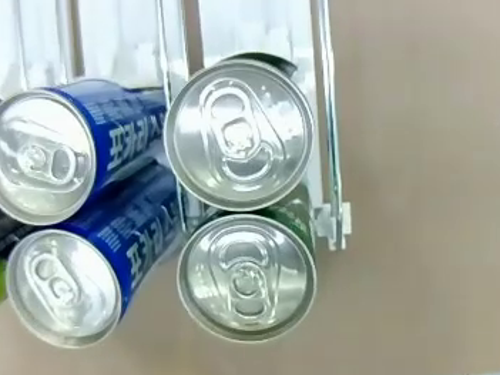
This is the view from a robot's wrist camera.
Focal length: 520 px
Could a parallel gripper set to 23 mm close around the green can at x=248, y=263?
no

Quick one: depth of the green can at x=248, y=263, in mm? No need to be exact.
187

